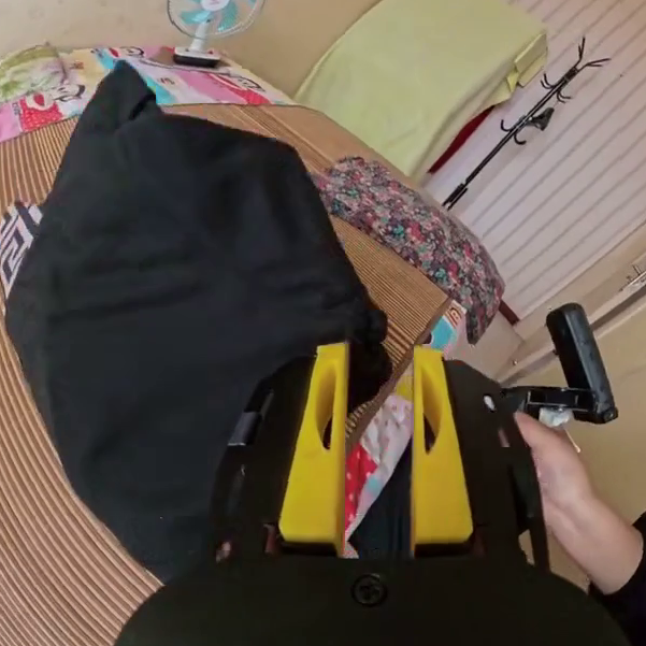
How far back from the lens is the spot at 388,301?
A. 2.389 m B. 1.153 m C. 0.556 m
C. 0.556 m
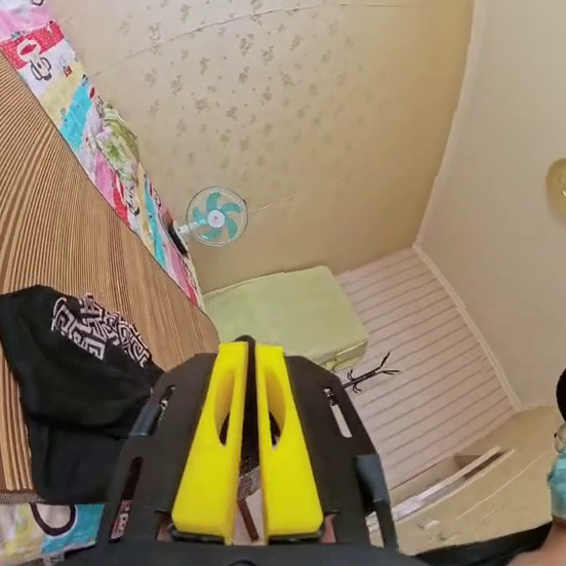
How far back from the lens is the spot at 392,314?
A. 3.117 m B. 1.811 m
A. 3.117 m
